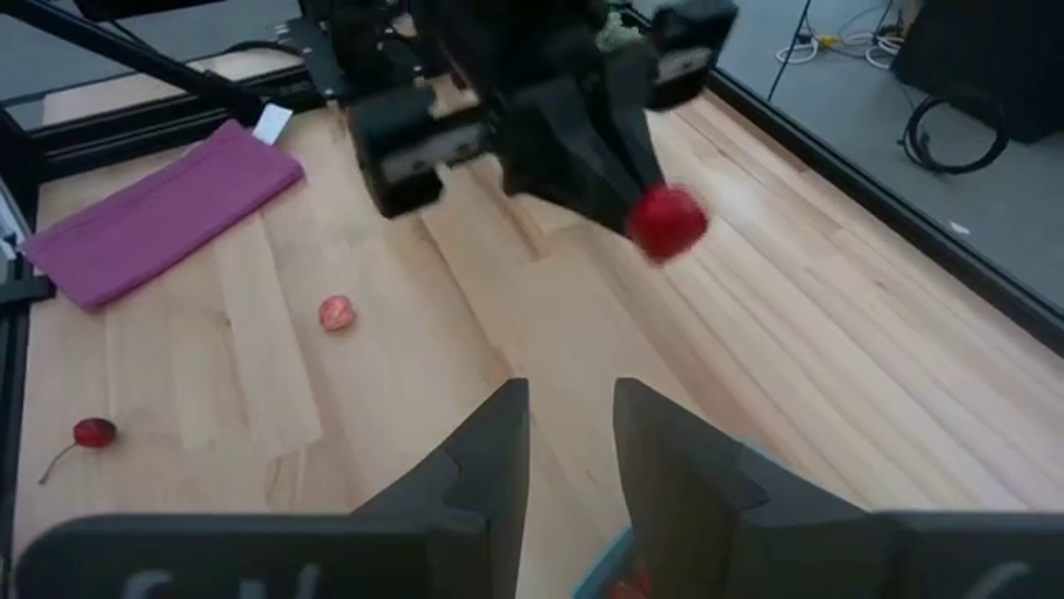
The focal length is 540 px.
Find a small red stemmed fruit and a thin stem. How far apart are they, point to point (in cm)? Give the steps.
Small red stemmed fruit: at (667, 217), depth ≈ 21.2 cm
Thin stem: at (72, 446), depth ≈ 38.0 cm
Gap in the image plane ≈ 40.2 cm
Depth gap = 38.0 − 21.2 = 16.8 cm
Distance = √(gap in the image plane² + depth gap²) = √(40.2² + 16.8²) = 43.6 cm
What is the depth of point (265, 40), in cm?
71.1
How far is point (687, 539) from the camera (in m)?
0.072
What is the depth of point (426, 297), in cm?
46.1
